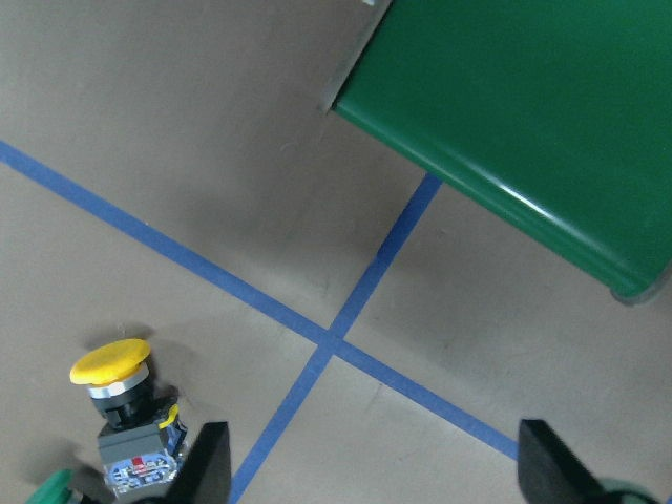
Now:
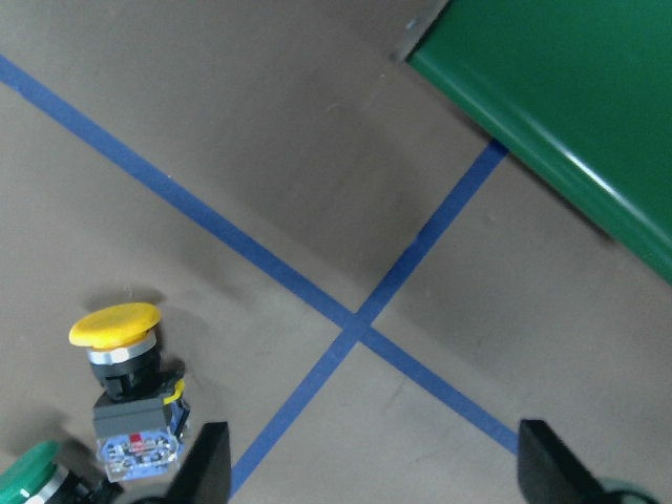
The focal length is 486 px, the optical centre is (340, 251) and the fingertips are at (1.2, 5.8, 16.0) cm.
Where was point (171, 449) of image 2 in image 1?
[170, 469]
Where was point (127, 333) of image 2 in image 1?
[121, 368]
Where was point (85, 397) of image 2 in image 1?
[90, 428]
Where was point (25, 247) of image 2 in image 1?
[25, 297]
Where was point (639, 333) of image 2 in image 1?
[596, 324]
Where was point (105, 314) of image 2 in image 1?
[101, 352]
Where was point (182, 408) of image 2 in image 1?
[179, 430]
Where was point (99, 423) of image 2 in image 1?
[104, 451]
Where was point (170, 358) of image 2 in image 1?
[164, 385]
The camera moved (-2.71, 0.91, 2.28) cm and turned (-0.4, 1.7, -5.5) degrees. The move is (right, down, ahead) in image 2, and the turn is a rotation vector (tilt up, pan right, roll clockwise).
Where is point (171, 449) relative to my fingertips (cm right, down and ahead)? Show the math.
Match in image 1: (170, 469)
Lens distortion: small
Corrected for the turn = (170, 469) rotated by (0.4, -1.7, 5.5) degrees = (134, 449)
Shift in x = 134 - 171 = -37 px
Pixels from centre = 134 - 340 = -206 px
Depth = (focal length * move right - pixels from centre * move ahead) / shift = (486 * (-2.71) - (-206) * 2.28) / (-37) = (-1317.06 - (-469.68)) / (-37) = -847.38 / (-37) = 22.9 cm
Right of the camera = (x - centre x) * depth / focal length = (171 - 340) * 22.9 / 486 = -8.0 cm
Down from the camera = (y - centre y) * depth / focal length = (449 - 251) * 22.9 / 486 = 9.3 cm
From the fingertips = (right, down, depth) - fingertips = (-8.0, 9.3, 22.9) - (1.2, 5.8, 16.0) = (-9.2, 3.5, 6.9) cm
If I closed now, would that point be between the fingertips? no
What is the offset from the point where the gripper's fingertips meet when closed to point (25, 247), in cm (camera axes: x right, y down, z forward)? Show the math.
Match in image 1: (25, 297)
Lens distortion: small
Corrected for the turn = (25, 297) rotated by (0.4, -1.7, 5.5) degrees = (1, 263)
Shift in x = 1 - 25 = -24 px
Pixels from centre = 1 - 340 = -339 px
Depth = (focal length * move right - pixels from centre * move ahead) / shift = (486 * (-2.71) - (-339) * 2.28) / (-24) = (-1317.06 - (-772.92)) / (-24) = -544.14 / (-24) = 22.7 cm
Right of the camera = (x - centre x) * depth / focal length = (25 - 340) * 22.7 / 486 = -14.7 cm
Down from the camera = (y - centre y) * depth / focal length = (247 - 251) * 22.7 / 486 = -0.2 cm
From the fingertips = (right, down, depth) - fingertips = (-14.7, -0.2, 22.7) - (1.2, 5.8, 16.0) = (-15.9, -6.0, 6.7) cm
If I closed now, would that point be between the fingertips? no
